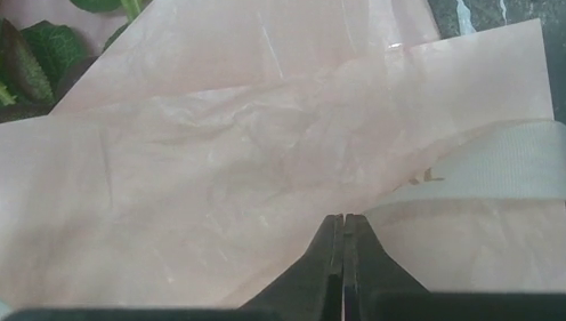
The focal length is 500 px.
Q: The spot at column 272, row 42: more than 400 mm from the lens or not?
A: no
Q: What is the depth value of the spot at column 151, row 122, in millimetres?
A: 184 mm
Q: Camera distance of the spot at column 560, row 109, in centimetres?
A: 17.6 cm
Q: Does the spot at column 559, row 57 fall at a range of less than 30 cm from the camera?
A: yes
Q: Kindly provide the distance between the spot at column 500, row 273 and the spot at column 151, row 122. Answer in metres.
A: 0.135 m
